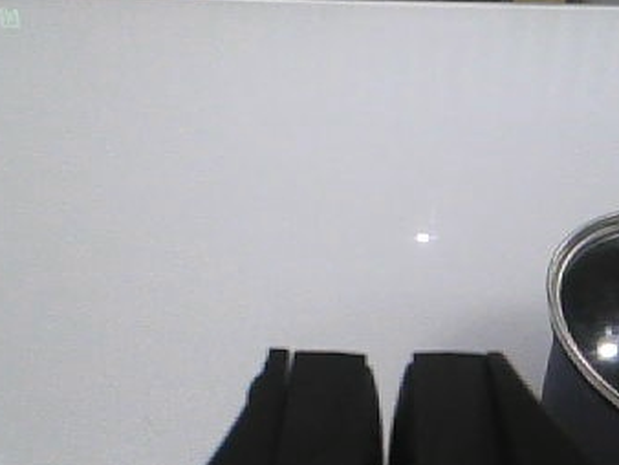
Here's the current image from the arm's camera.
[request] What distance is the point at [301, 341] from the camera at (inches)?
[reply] 19.1 in.
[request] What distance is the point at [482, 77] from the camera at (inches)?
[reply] 29.2 in.
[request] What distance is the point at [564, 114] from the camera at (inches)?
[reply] 27.2 in.
